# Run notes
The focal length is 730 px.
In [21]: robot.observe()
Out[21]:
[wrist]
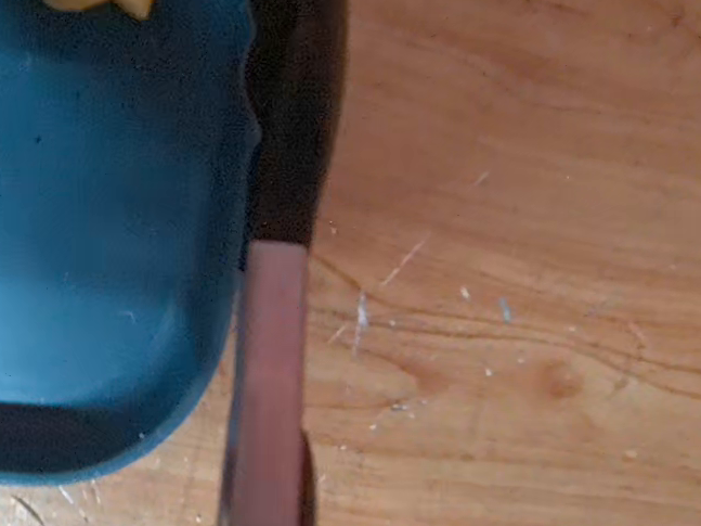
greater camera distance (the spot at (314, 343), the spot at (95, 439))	the spot at (314, 343)
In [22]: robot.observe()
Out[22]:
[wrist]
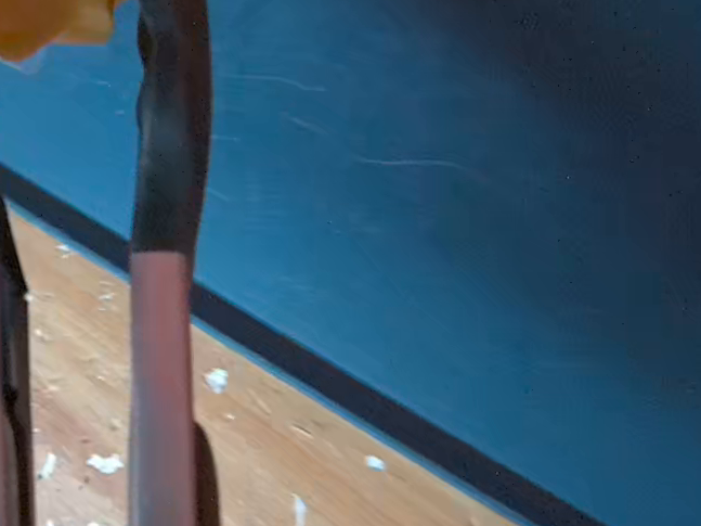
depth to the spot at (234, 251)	9.1 inches
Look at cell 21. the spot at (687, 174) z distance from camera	7.4 inches
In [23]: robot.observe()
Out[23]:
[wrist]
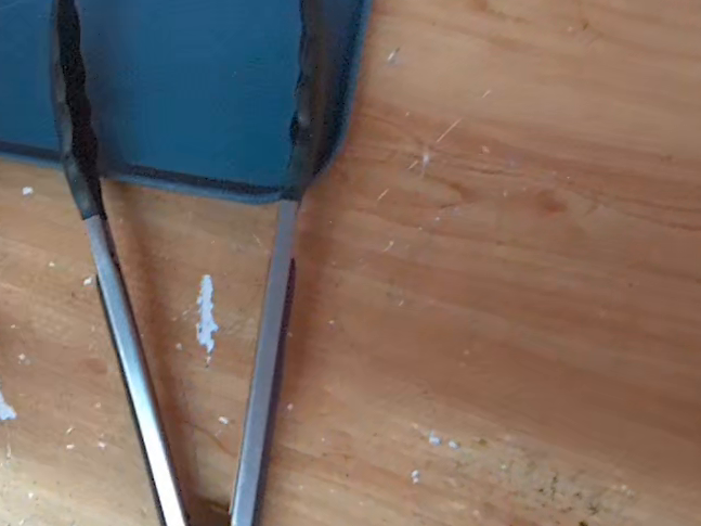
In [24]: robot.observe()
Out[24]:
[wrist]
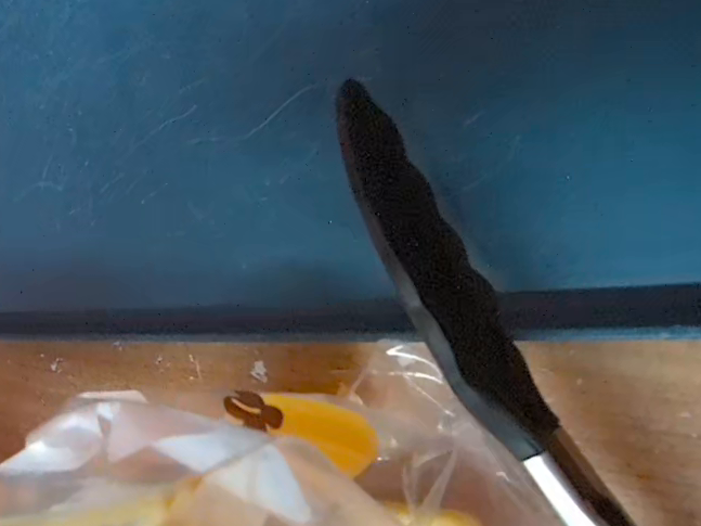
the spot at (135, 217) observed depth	10.9 inches
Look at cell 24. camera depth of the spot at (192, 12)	10.2 inches
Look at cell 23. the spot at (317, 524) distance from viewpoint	11.0 inches
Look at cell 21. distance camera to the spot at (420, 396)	6.9 inches
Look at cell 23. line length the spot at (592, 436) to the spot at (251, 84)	6.8 inches
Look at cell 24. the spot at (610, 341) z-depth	8.8 inches
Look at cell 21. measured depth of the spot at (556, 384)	7.4 inches
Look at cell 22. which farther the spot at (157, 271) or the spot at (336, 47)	the spot at (336, 47)
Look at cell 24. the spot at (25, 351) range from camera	12.2 inches
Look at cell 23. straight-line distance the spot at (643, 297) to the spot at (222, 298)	5.9 inches
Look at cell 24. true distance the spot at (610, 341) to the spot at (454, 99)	2.8 inches
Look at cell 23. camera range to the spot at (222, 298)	11.5 inches
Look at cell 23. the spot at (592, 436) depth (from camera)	11.9 inches
